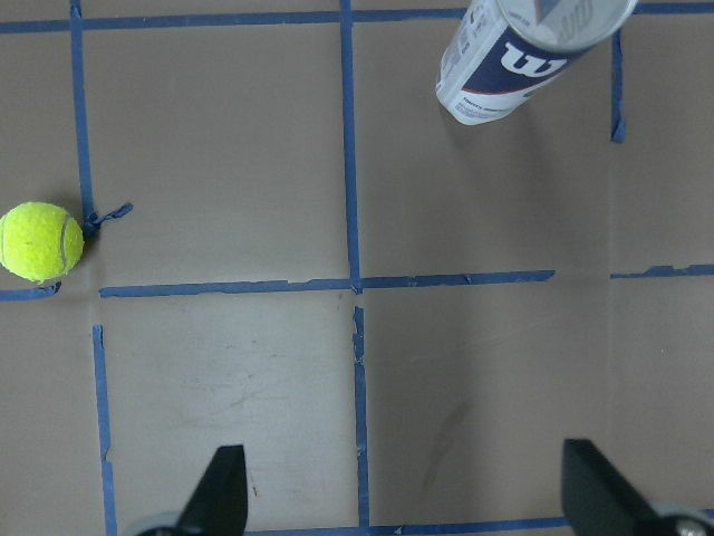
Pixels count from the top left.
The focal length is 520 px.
In the gripper's forward direction, the gap from the tips to the can measures 14.1 centimetres.
Horizontally, the can is offset from the gripper to the right.
